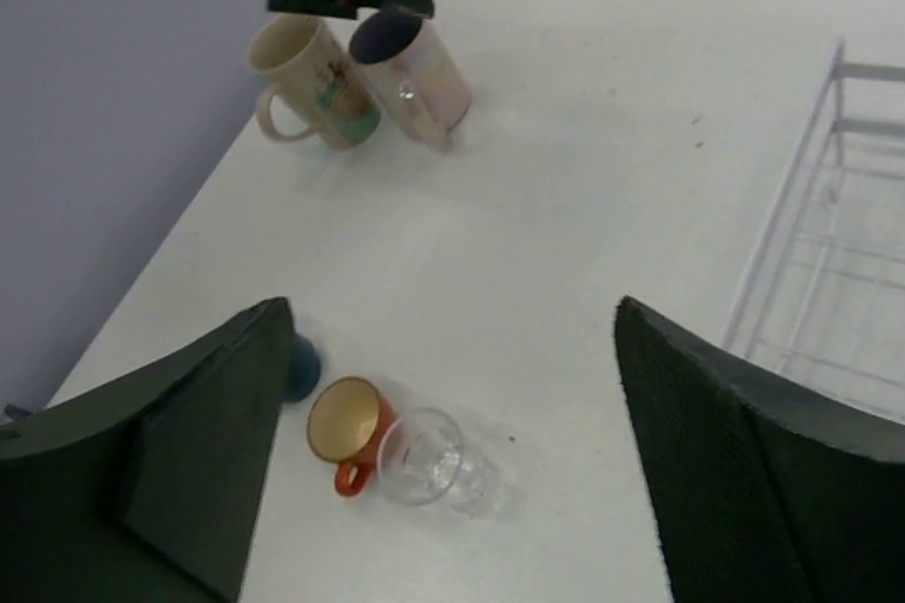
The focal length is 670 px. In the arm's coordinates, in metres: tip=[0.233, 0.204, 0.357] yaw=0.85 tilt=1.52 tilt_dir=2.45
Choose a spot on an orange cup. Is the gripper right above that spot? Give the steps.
Orange cup: at (351, 415)
Going straight down, the gripper lands at: (693, 550)
Offset right in the picture: about -0.220 m
Offset up in the picture: about 0.099 m
Picture right, in the arm's axes = (cos(yaw), sin(yaw)) = (cos(0.85), sin(0.85)) = (0.660, 0.751)
Picture up, in the arm's axes = (-sin(yaw), cos(yaw)) = (-0.751, 0.660)
Move = offset right * picture right + offset up * picture up = -0.220 * (0.660, 0.751) + 0.099 * (-0.751, 0.660) = (-0.220, -0.100) m
New position = tip + move = (0.233, 0.204) + (-0.220, -0.100) = (0.013, 0.104) m
Length of the move = sqrt((-0.220)^2 + (-0.100)^2) = 0.242 m
Lined up (within 0.02 m)? 0.242 >= 0.02, so no
